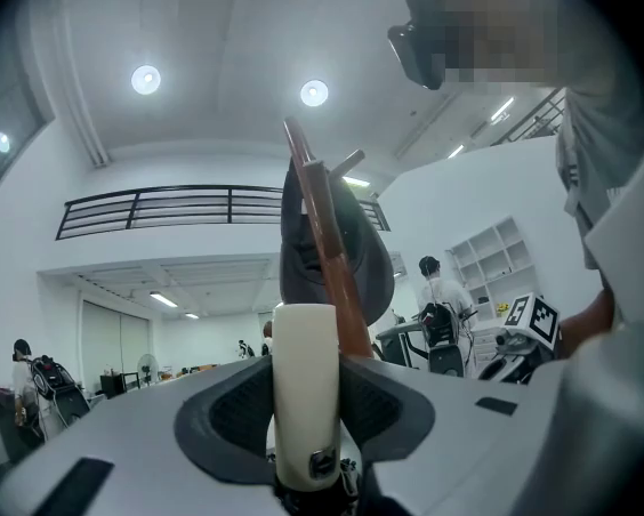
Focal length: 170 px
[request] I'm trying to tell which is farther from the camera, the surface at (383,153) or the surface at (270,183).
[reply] the surface at (383,153)
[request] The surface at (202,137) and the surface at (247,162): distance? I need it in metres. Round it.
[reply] 1.1 m
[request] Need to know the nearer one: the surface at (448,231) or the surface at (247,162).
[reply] the surface at (448,231)
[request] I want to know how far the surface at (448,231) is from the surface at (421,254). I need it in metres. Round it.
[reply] 0.6 m
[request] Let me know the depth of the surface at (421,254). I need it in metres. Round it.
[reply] 2.9 m
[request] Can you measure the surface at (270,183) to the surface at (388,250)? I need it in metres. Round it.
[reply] 2.6 m
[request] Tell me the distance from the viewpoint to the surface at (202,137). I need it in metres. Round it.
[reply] 2.6 m
